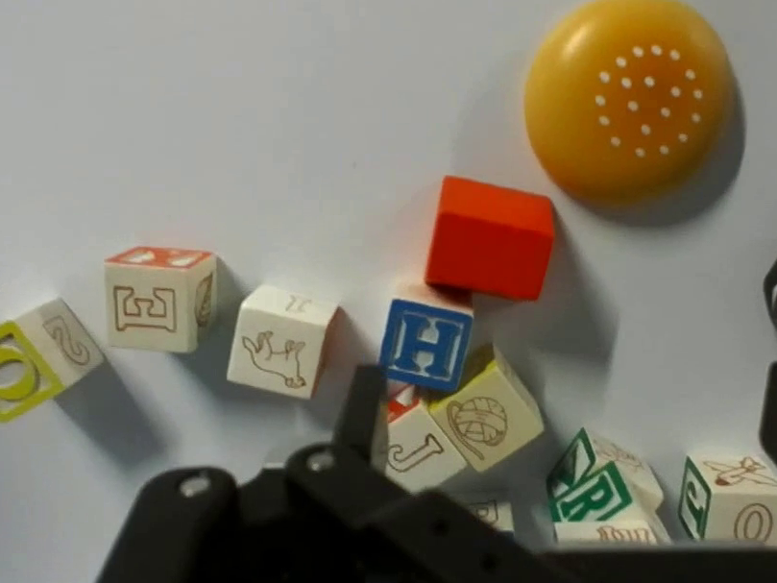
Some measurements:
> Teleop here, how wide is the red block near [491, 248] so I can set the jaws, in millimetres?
39 mm.
